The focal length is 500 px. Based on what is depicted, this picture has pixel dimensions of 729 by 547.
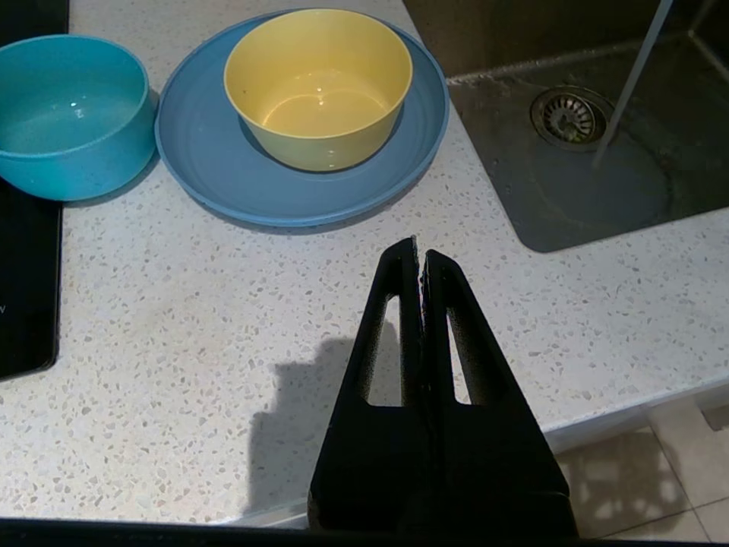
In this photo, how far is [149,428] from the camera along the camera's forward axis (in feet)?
0.85

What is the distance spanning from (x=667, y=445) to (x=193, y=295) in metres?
1.13

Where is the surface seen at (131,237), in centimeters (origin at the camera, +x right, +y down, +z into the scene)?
(-15.1, -2.3, 31.8)

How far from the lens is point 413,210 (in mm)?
325

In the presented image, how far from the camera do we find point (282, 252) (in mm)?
310

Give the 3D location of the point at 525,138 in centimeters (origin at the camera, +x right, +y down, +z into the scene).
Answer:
(21.0, -17.6, 64.0)

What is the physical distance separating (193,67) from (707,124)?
644 millimetres

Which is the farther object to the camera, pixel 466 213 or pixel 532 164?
pixel 532 164

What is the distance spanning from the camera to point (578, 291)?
0.29 meters

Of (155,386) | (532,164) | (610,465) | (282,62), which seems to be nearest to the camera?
(155,386)

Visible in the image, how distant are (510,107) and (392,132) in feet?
1.28

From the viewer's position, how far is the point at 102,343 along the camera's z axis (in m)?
0.28

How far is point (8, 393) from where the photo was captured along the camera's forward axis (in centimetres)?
26.9

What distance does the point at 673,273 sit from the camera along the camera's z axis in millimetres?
297

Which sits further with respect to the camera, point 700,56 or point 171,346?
point 700,56

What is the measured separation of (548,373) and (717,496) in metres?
1.04

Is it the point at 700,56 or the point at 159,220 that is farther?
the point at 700,56

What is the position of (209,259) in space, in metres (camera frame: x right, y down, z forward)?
(-0.097, -0.009, 0.309)

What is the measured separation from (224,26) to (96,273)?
0.798ft

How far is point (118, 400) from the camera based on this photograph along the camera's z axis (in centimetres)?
26.7

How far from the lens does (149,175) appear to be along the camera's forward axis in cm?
34.1

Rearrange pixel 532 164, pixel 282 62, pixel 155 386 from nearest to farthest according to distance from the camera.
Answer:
pixel 155 386 → pixel 282 62 → pixel 532 164

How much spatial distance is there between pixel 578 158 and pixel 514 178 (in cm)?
9.2
